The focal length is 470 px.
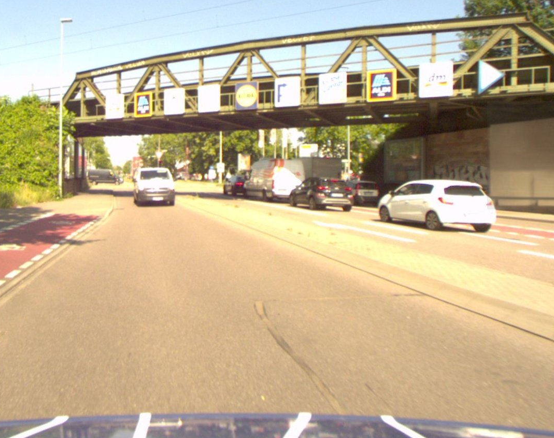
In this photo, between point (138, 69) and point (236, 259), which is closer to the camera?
point (236, 259)

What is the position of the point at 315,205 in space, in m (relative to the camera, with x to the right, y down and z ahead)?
(1.40, -0.65, 22.69)

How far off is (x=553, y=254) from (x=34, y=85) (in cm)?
3063

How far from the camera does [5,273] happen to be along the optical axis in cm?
716

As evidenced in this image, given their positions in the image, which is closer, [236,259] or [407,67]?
[236,259]

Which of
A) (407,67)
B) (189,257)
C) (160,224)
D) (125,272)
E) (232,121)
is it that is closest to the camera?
(125,272)

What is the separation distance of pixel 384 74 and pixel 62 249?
18619mm

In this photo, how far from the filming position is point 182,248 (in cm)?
1081

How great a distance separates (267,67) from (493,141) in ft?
37.8

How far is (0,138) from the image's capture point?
82.9 ft

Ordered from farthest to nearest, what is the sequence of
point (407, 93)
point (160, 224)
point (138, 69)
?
point (138, 69) > point (407, 93) > point (160, 224)

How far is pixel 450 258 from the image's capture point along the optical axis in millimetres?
10657

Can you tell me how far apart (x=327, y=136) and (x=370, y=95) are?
1745 inches

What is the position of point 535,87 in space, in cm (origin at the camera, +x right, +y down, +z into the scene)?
(1000, -551, 2266)

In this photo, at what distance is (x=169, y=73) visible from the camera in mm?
27094

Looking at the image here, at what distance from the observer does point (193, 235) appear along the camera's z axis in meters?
12.8

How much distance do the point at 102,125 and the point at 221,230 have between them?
21232mm

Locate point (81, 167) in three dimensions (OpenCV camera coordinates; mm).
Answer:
(-15803, -4070, 35372)

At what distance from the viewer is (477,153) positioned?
27837mm

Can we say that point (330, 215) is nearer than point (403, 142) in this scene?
Yes

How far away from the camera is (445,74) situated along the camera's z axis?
2316 cm

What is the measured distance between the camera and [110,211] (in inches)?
764

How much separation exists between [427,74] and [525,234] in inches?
371
